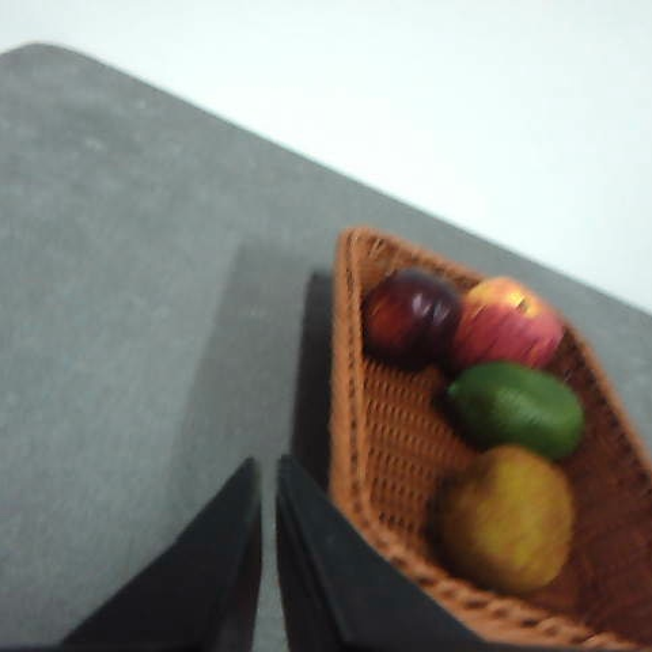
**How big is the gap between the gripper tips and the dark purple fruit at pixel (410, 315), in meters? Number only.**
0.270

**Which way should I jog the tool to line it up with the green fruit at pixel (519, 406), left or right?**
right

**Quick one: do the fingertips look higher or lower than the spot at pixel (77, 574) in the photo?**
Higher.

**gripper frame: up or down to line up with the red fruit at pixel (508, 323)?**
down

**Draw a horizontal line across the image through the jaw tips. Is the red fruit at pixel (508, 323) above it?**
Yes.

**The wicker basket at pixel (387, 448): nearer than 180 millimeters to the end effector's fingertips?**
No.

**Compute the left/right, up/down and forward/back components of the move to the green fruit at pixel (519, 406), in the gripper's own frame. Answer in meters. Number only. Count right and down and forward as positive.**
(0.141, 0.095, 0.210)

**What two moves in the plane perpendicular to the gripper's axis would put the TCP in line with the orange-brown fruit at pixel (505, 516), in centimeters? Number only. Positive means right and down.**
(10.4, 10.5)

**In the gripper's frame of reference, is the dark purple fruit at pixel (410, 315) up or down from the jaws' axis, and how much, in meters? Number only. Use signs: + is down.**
0.054

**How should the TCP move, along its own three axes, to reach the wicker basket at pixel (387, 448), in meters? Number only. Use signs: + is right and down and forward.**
(0.065, 0.113, 0.193)

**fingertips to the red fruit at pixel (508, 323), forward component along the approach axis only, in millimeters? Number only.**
259

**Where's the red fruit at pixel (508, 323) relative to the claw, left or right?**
right

